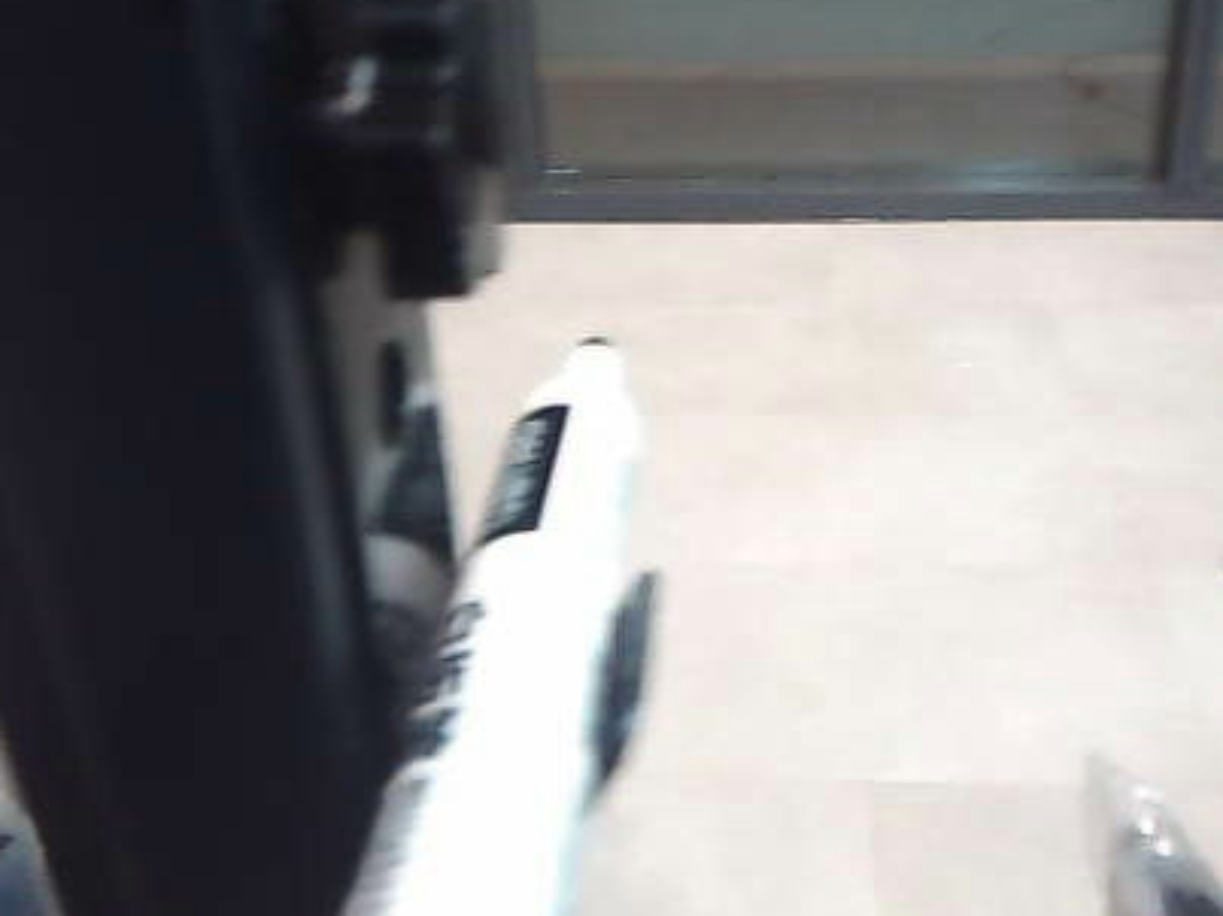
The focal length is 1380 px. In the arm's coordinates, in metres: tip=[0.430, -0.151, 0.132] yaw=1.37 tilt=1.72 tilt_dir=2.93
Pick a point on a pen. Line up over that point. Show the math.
Pen: pixel (505, 714)
Where the gripper would land: (570, 892)
Gap right in the image ≈ -0.006 m
Gap up in the image ≈ 0.016 m
Image right, in the arm's axes = (cos(yaw), sin(yaw)) = (cos(1.37), sin(1.37)) = (0.199, 0.980)
Image up, in the arm's axes = (-sin(yaw), cos(yaw)) = (-0.980, 0.199)
Move = gap right × image right + gap up × image up = -0.006 × (0.199, 0.980) + 0.016 × (-0.980, 0.199) = (-0.017, -0.003) m
Target = tip + move = (0.430, -0.151) + (-0.017, -0.003) = (0.413, -0.154) m
Length of the move = √((-0.017)² + (-0.003)²) = 0.017 m
Already lined up (within 0.02 m)? 0.017 < 0.02, so yes
